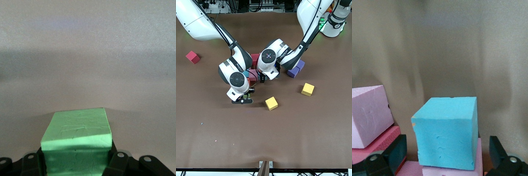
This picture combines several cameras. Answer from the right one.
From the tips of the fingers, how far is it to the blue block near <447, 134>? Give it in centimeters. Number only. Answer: 3.4
